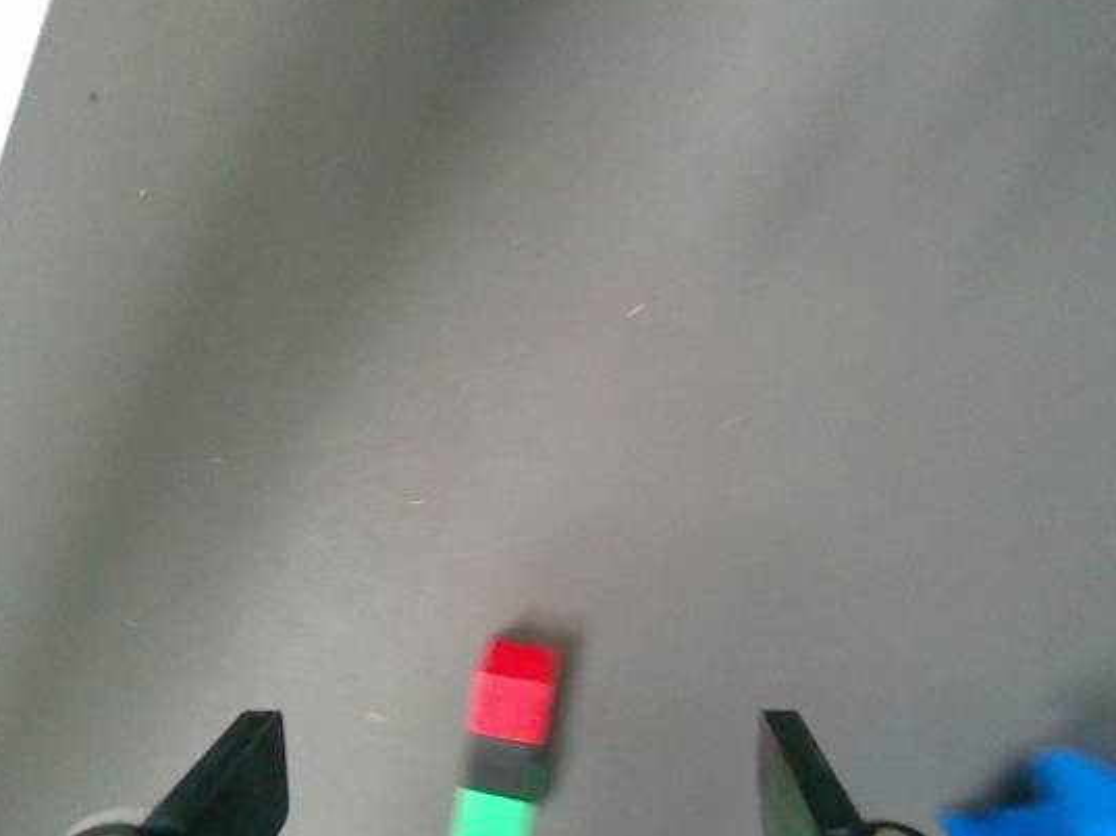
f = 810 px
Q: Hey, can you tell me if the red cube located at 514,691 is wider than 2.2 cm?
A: yep
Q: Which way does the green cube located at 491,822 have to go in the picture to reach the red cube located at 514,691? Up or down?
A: up
